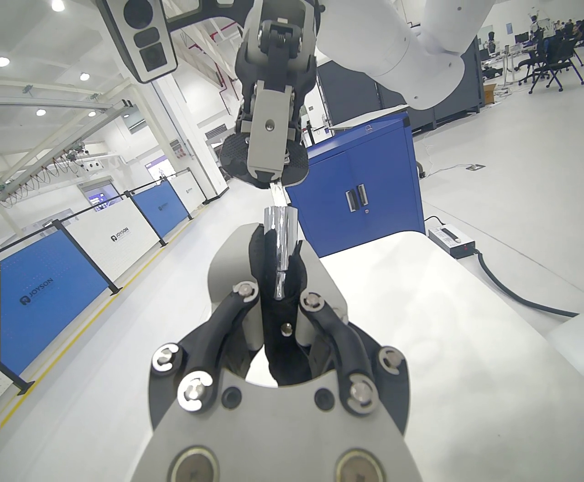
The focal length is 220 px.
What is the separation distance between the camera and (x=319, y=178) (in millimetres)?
1032

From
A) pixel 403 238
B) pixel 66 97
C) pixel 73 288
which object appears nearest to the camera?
pixel 403 238

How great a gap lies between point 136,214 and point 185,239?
3.006ft

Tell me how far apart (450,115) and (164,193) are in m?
5.547

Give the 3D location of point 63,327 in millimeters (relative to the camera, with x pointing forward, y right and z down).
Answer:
(2335, -2474, 948)

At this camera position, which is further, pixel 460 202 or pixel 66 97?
pixel 66 97

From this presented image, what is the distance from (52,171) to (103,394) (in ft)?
19.166

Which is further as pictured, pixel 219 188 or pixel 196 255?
pixel 219 188

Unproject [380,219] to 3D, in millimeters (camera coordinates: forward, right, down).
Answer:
(1118, 523, -131)

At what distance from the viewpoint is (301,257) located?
0.368ft

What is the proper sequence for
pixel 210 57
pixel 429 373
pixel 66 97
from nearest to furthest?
pixel 429 373, pixel 66 97, pixel 210 57

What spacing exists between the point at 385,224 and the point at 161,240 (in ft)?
13.467

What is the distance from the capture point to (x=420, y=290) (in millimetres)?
395

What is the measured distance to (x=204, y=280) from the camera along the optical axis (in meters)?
2.204

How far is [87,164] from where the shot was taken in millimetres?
5230

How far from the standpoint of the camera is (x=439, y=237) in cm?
127.3

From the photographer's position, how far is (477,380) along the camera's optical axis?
0.812 feet

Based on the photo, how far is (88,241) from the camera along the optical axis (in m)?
2.816

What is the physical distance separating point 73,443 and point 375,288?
1.846m

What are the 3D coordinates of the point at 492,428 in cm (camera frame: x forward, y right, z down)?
(20.2, 22.6, 19.5)

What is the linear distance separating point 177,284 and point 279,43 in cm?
260.2

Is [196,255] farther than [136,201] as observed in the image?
No

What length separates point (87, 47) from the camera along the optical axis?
367.9cm
